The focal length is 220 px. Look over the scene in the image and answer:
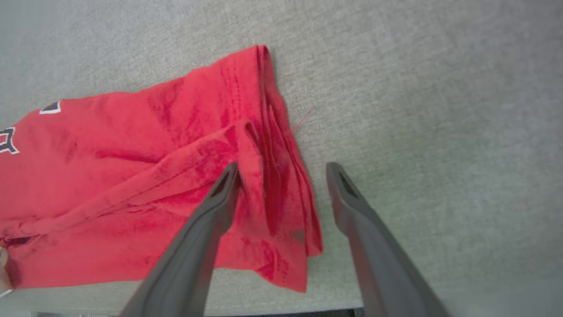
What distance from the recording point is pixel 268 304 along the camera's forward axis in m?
0.126

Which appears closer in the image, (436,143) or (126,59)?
(436,143)

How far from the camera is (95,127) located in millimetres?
137

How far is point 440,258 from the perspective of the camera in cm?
9.9

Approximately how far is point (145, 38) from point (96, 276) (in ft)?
0.595

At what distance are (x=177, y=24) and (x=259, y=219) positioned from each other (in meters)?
0.133

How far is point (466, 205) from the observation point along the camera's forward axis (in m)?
0.095

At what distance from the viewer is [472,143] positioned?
0.306 ft

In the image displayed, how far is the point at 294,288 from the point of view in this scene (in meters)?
0.115

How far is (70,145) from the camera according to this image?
0.149 m

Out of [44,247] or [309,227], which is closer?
[309,227]

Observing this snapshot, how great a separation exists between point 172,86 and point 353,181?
0.114 meters

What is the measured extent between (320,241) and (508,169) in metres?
0.091

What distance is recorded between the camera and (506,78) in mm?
89

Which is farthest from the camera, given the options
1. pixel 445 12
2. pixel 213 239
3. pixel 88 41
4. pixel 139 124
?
pixel 88 41

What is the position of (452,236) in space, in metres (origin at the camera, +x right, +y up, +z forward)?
(0.080, -0.037, 0.097)

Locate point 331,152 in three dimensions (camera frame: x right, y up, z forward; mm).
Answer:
(26, 2, 110)

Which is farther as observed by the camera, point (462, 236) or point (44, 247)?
point (44, 247)

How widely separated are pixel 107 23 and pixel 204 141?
14.5 cm

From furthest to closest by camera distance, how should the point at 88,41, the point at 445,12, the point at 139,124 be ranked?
the point at 88,41 > the point at 139,124 > the point at 445,12

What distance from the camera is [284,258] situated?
0.115 metres

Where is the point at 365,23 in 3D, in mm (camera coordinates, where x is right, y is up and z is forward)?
(43, 66, 106)
